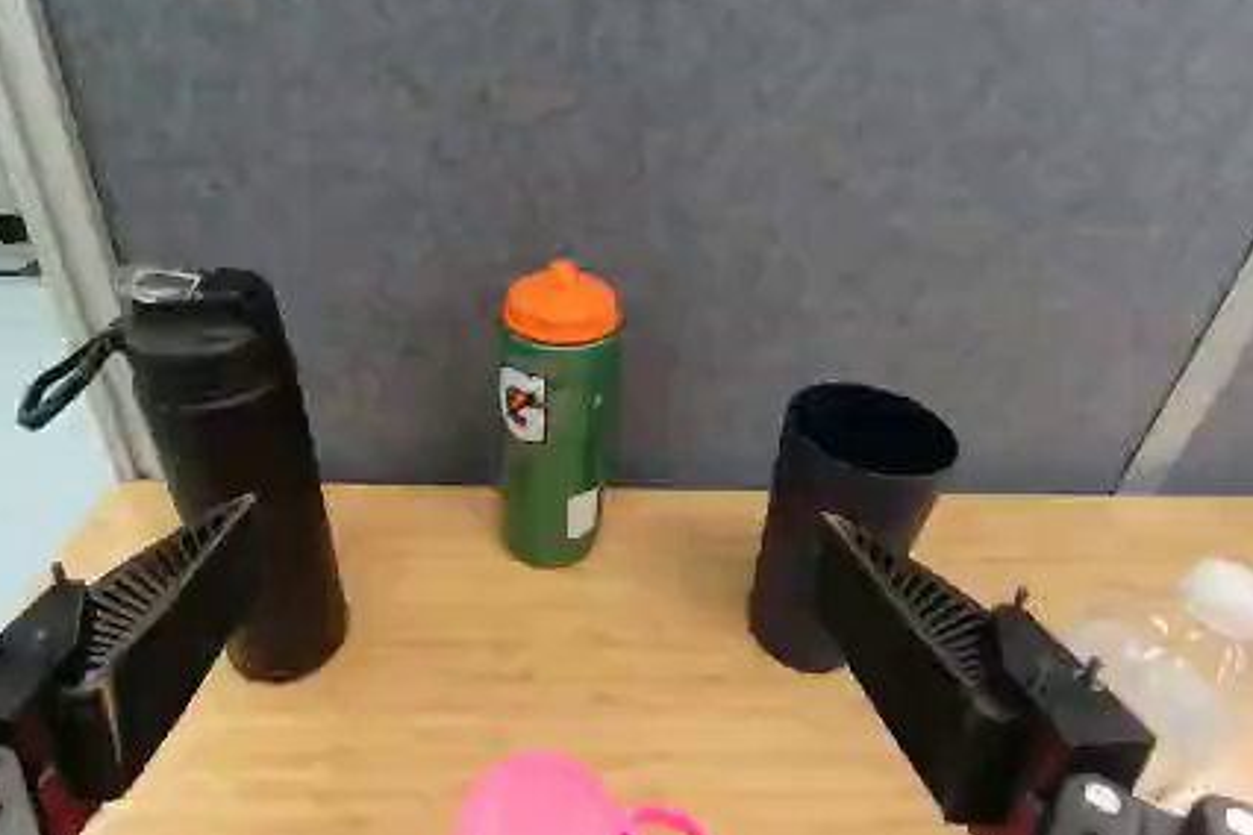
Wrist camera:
### Which side of the green bottle at pixel (560, 427) is the inner side, facing the black bottle at pixel (239, 471), in the image, right or left?
Left

### Which half of the photo should I crop off to remove the black bottle at pixel (239, 471), right or left?
Left

### With image rows numbered from the top starting at zero, is the row number of the grey partition larger than that of the green bottle at pixel (560, 427)?
No

